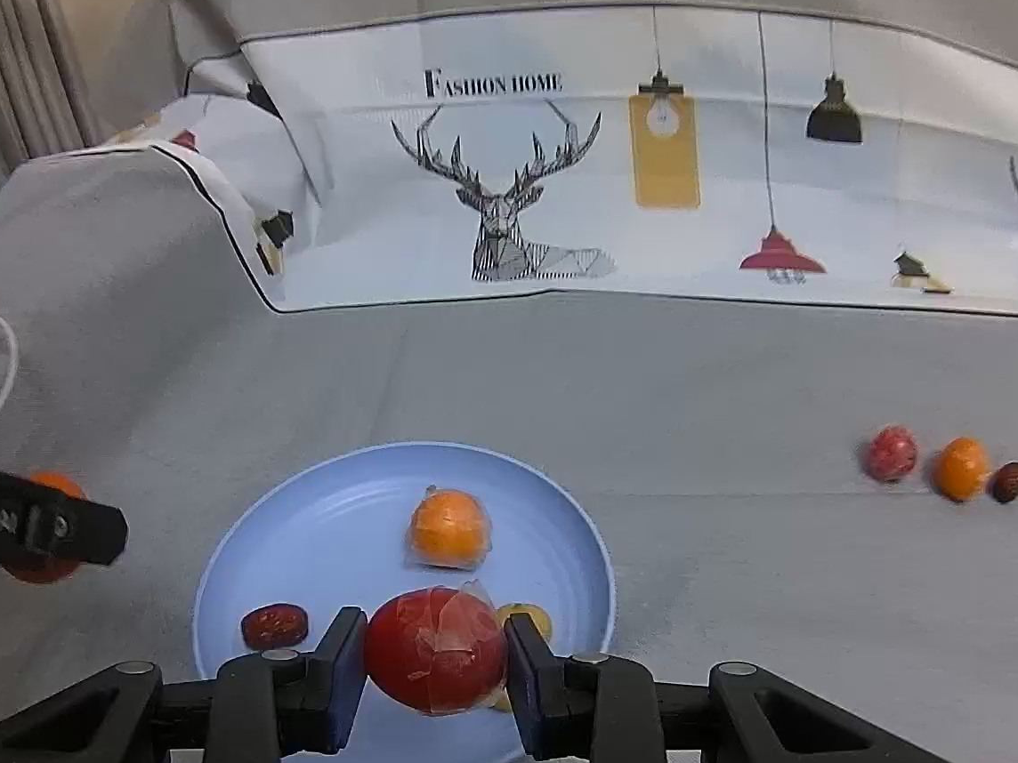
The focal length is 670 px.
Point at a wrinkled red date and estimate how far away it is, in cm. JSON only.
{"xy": [272, 627], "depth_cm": 30.7}
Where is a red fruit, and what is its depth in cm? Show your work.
Location: (435, 651)
Edge pixels: (435, 587), (435, 714)
Size in the image = 714 - 587 = 127 px
Physical size ≈ 2.6 cm
Depth = focal length × physical size / size in the image = 670 × 2.6 / 127 = 13.7 cm
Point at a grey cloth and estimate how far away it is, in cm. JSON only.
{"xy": [994, 635], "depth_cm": 24.6}
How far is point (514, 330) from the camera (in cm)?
49.1
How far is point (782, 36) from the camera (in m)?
0.440
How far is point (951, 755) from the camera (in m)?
0.212
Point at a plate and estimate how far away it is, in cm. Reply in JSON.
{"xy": [321, 542], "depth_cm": 35.5}
